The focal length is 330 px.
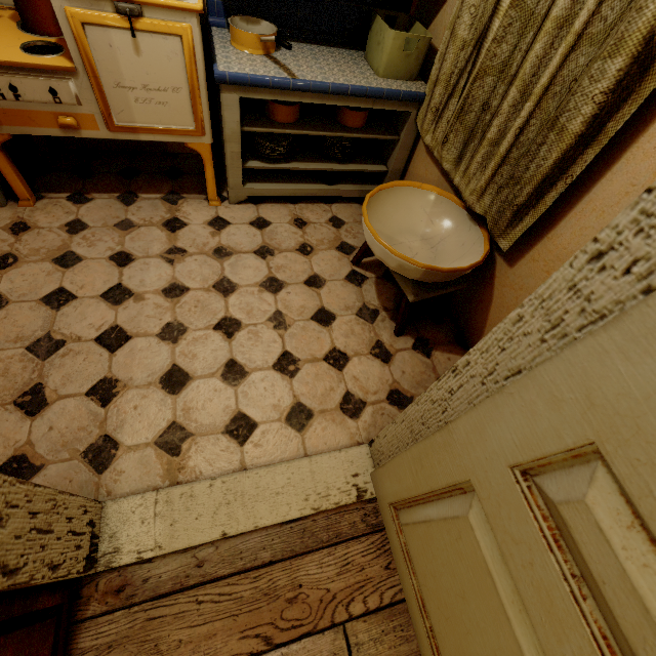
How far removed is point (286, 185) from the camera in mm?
2377

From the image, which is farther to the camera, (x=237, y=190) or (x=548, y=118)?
(x=237, y=190)

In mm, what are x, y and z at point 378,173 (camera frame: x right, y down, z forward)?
(406, -1235, 2625)

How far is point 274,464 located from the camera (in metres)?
1.44

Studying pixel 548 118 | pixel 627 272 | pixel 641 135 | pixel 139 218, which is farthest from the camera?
pixel 139 218

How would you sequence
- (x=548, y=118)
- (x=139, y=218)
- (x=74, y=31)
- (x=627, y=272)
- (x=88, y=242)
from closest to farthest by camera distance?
(x=627, y=272), (x=548, y=118), (x=74, y=31), (x=88, y=242), (x=139, y=218)

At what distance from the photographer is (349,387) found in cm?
174

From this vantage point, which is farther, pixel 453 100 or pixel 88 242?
pixel 88 242

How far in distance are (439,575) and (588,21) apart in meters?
1.90

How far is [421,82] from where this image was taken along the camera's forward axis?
82.7 inches

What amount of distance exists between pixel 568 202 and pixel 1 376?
257cm

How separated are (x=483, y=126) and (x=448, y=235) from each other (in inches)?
21.5

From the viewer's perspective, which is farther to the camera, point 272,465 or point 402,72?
point 402,72

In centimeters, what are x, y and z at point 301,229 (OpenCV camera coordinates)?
(-19, -71, 235)

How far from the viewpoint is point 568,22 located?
4.00 ft

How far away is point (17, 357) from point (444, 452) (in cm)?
188

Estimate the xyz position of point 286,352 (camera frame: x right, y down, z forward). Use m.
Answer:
(-0.23, 0.13, 1.79)

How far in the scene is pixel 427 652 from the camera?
44.5 inches

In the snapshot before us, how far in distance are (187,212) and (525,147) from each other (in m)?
1.99

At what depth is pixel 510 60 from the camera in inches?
57.5

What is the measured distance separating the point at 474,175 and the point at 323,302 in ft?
3.50

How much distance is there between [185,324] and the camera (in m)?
1.77

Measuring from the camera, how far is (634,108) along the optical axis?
105cm
